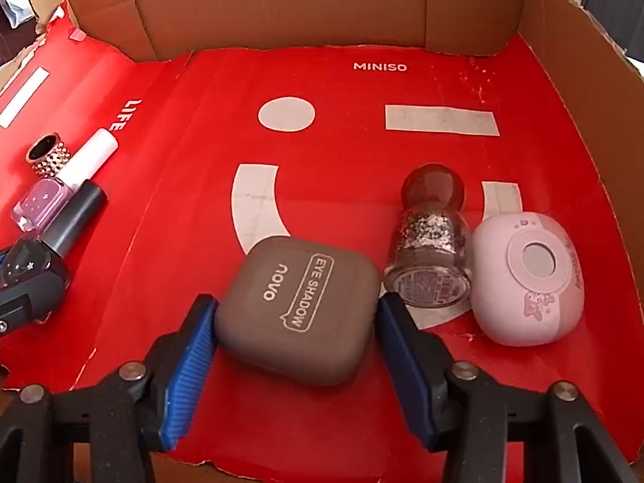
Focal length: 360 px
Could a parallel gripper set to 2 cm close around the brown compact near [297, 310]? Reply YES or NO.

NO

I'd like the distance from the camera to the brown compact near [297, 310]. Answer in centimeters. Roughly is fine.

11 cm

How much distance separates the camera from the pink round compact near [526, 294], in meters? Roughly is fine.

0.10 m

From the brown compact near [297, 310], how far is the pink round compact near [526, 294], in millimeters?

75 mm

